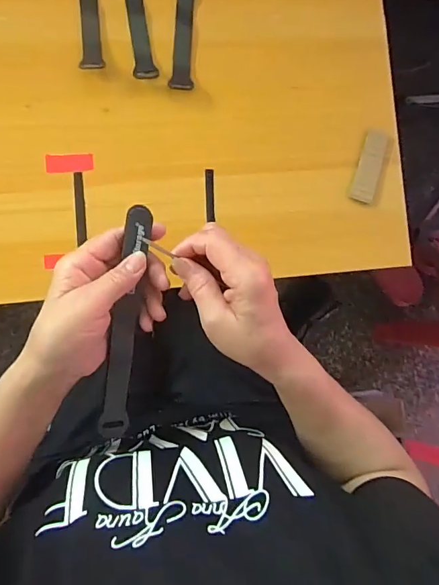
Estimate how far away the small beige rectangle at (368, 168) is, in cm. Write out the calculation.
Opposite edges: (381, 132), (359, 203)
Physical size ≈ 8.6 cm
Size in pixels = sqrt((381 - 359)^2 + (203 - 132)^2) = 74 px
Focal length ≈ 420 px
Distance = focal length * physical size / size in pixels = 420 * 8.6 / 74 = 48.8 cm
